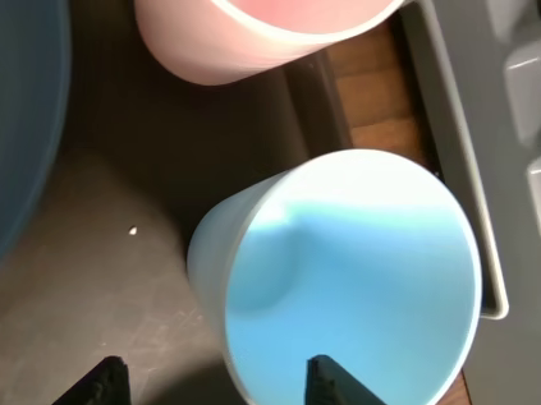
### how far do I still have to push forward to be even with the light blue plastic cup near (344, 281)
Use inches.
2.3

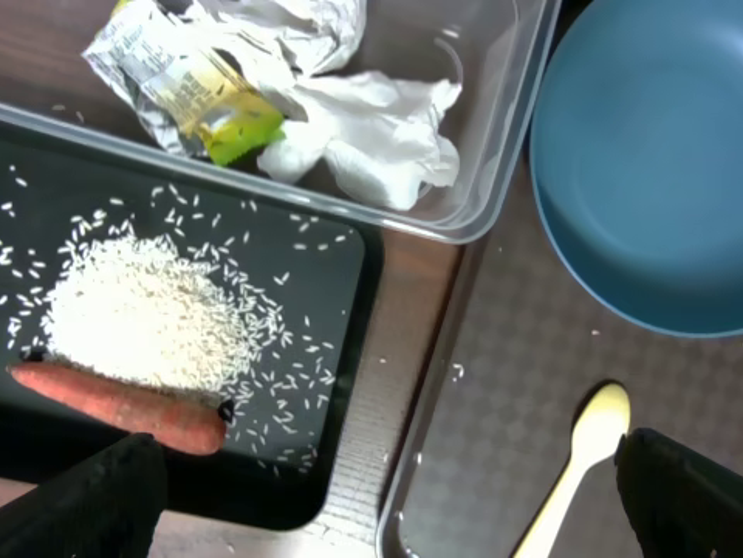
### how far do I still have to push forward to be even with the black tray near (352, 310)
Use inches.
7.9

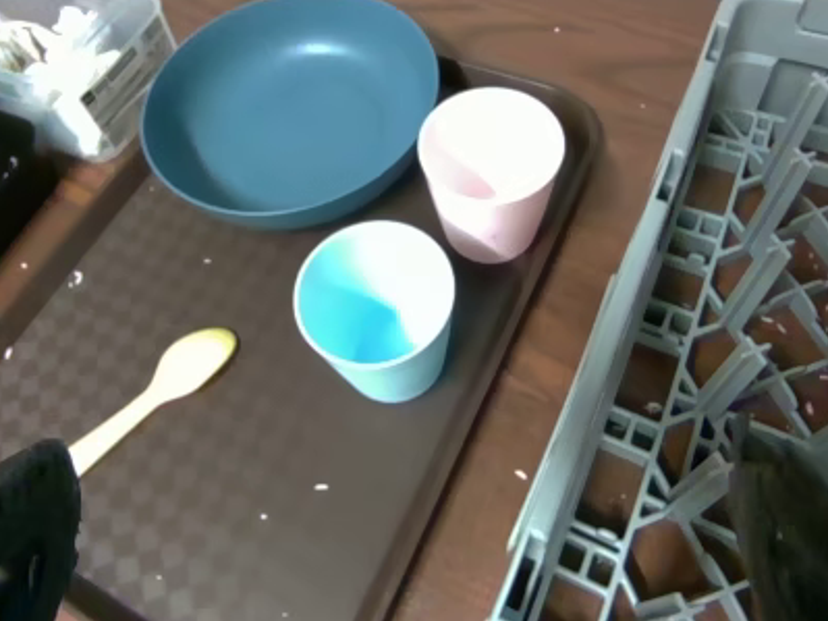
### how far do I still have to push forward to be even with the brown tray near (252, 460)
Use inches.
8.4

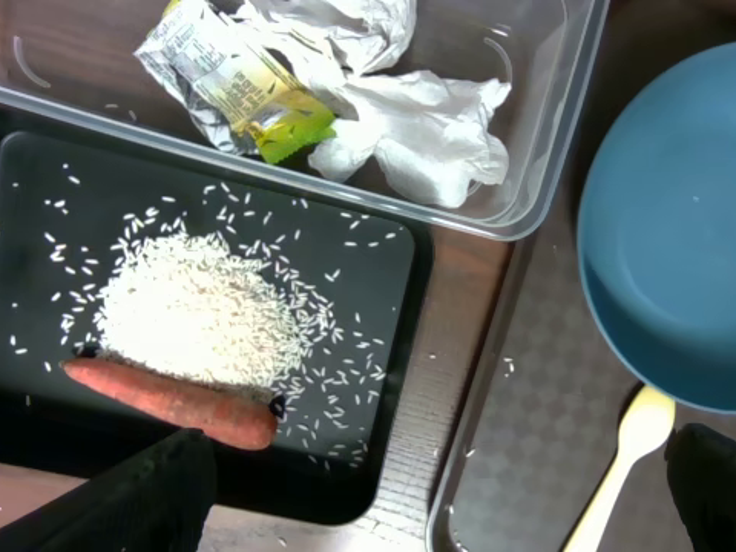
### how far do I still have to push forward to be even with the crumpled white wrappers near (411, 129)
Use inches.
7.7

